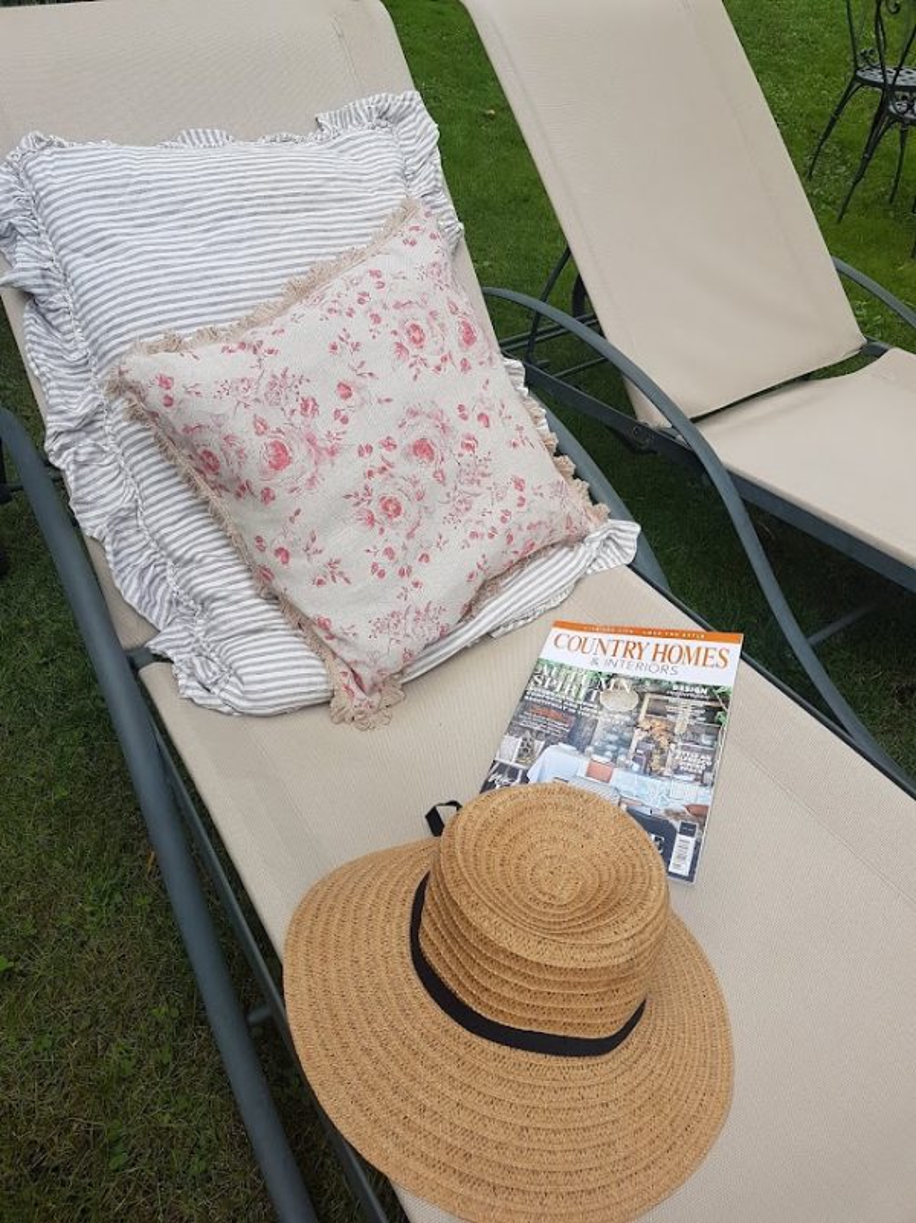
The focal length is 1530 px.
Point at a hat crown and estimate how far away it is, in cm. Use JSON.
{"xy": [545, 909], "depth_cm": 134.3}
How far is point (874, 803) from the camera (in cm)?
169.8
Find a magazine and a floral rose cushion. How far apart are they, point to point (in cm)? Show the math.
Magazine: at (629, 727), depth ≈ 183.5 cm
Floral rose cushion: at (361, 454), depth ≈ 177.6 cm
Gap across the image ≈ 45.4 cm
Depth gap = 183.5 - 177.6 = 5.9 cm
Total distance = sqrt(gap across the image^2 + depth gap^2) = sqrt(45.4^2 + 5.9^2) = 45.8 cm
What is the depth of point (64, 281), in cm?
184.9
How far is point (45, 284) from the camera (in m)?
1.848
